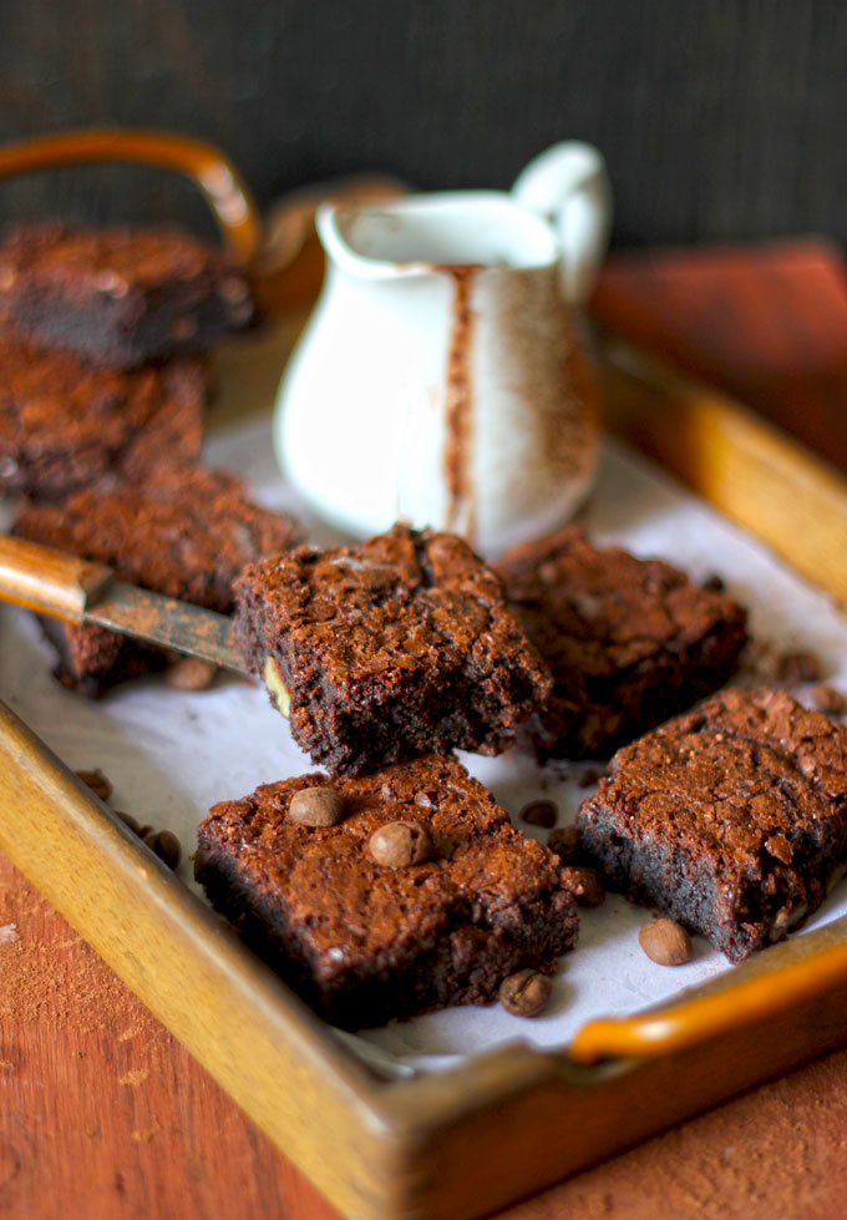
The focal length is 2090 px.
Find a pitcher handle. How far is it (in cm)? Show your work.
Position in the image: (571, 208)
Edges: (558, 143), (587, 295)
Apparent size = sqrt((587 - 558)^2 + (295 - 143)^2) = 155 px
True size ≈ 3.9 cm
Depth = focal length * true size / apparent size = 2090 * 3.9 / 155 = 52.6 cm
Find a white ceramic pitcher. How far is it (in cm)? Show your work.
Position in the image: (454, 359)
Edges: (368, 535), (554, 146)
Apparent size = sqrt((554 - 368)^2 + (535 - 146)^2) = 431 px
True size ≈ 10.1 cm
Depth = focal length * true size / apparent size = 2090 * 10.1 / 431 = 49.0 cm
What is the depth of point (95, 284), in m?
0.53
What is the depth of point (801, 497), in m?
0.51
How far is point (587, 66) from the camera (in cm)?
70.0
